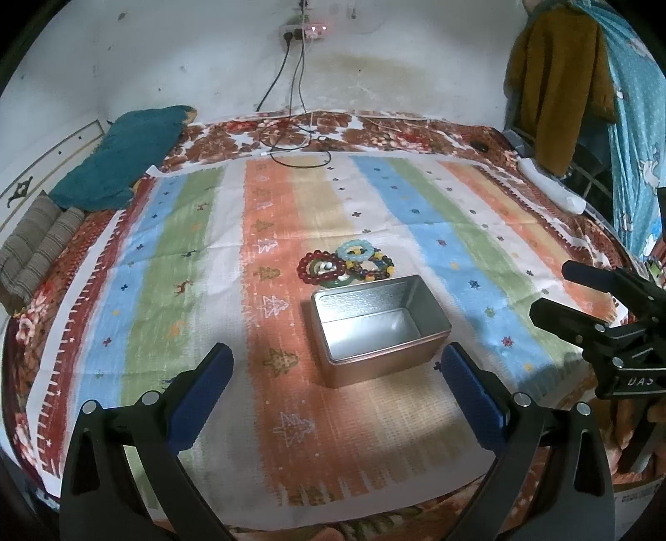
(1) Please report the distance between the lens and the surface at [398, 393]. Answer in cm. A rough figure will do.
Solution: 27 centimeters.
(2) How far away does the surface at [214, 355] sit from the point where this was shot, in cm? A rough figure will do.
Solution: 9 centimeters.
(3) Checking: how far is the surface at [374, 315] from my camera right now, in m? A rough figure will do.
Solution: 0.34 meters.
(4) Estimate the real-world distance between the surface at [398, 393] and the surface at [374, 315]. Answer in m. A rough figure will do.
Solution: 0.11 meters.
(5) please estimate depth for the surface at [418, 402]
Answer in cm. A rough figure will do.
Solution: 26 centimeters.
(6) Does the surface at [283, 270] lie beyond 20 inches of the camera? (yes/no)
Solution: No.
